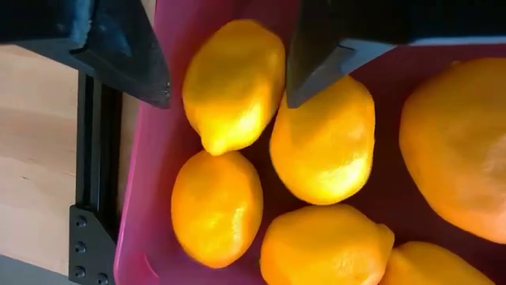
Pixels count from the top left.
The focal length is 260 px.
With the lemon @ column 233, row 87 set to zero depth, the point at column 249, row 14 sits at 4.1 centimetres.
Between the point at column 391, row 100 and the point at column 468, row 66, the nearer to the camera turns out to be the point at column 468, row 66.
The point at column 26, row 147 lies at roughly 21.3 centimetres from the camera.
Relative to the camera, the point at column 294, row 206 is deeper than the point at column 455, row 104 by 6.1 centimetres.
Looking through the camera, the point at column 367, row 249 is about 11.5 centimetres away.
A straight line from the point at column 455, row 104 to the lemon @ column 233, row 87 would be 8.9 centimetres long.
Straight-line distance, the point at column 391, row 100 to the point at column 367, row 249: 8.1 centimetres.
